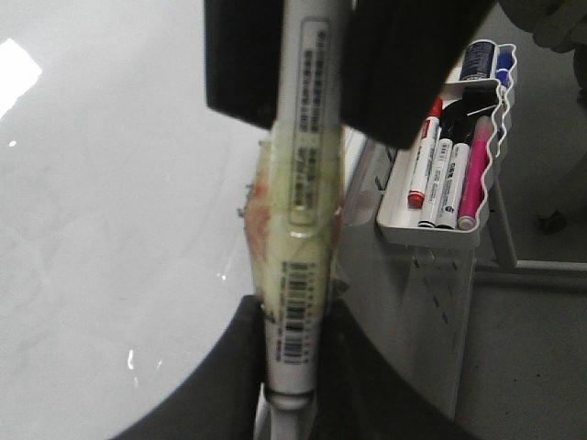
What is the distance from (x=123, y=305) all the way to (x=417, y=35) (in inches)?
6.18

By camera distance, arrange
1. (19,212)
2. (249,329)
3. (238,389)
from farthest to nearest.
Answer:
1. (19,212)
2. (249,329)
3. (238,389)

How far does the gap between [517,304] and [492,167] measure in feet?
2.247

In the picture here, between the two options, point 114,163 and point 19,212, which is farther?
point 114,163

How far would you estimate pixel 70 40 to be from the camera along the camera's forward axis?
0.229 meters

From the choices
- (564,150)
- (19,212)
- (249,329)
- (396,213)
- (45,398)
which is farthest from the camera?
(564,150)

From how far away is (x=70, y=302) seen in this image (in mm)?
179

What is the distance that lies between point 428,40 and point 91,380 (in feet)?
0.541

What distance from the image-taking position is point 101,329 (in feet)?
0.586

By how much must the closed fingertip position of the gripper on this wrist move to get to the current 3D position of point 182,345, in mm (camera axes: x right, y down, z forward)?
(-46, 26, 71)

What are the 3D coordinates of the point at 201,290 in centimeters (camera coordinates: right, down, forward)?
(-4.1, 3.9, 19.9)

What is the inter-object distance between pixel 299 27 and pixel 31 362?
0.509 ft

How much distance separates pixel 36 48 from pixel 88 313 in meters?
0.133

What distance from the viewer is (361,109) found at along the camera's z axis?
0.271 ft

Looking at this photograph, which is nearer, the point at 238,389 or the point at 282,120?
the point at 238,389

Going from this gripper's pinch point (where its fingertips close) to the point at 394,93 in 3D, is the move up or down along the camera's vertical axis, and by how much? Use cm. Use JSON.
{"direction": "up", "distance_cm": 5.3}

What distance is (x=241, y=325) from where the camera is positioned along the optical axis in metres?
0.096

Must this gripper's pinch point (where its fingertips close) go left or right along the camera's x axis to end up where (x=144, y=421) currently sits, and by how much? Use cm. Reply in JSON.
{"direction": "left", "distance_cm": 2.1}

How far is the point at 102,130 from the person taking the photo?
214mm

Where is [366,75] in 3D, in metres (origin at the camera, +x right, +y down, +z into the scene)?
(0.013, -0.022, 0.080)

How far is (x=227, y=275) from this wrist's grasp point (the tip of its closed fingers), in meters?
0.095

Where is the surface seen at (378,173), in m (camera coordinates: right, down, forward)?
(0.076, -0.025, 0.410)

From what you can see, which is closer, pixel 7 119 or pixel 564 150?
pixel 7 119

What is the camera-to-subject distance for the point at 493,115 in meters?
0.446

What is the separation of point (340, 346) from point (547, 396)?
95.6 centimetres

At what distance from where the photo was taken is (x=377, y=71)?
8.0 cm

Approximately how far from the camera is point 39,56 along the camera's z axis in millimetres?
219
